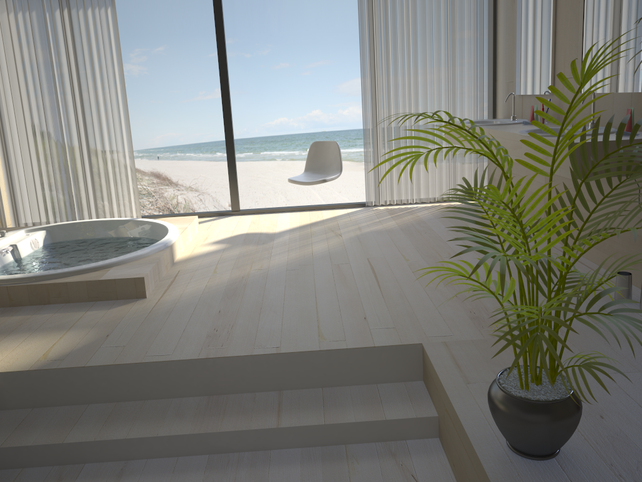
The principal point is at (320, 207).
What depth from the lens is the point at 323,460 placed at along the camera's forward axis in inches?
80.8

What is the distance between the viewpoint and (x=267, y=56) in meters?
14.9

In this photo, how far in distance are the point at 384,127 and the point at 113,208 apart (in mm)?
2581

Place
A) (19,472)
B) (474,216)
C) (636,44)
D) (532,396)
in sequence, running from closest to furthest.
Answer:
(532,396)
(474,216)
(19,472)
(636,44)

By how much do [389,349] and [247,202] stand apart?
1346cm

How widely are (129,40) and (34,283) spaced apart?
12253 millimetres

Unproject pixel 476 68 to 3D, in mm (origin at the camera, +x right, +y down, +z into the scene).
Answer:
(1394, -1247, 4964)

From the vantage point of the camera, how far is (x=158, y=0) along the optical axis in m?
14.1

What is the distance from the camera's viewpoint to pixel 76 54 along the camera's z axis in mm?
4830

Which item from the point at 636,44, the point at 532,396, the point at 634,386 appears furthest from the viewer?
the point at 636,44

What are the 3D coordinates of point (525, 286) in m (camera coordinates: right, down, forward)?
(1.09, 0.42, 2.97)

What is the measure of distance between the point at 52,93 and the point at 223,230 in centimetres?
198

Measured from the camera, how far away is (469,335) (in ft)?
7.93

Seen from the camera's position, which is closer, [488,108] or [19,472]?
[19,472]

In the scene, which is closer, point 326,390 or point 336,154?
point 326,390

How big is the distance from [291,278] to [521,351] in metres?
2.09

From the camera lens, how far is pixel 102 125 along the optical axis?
4.94 meters

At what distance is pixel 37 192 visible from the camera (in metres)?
5.04

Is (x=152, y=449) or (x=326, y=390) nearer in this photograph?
(x=152, y=449)

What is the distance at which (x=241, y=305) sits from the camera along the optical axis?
2923 mm

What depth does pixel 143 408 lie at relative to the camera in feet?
7.55

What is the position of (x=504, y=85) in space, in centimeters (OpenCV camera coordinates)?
(162, -108, 491)

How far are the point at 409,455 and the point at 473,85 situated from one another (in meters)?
3.74
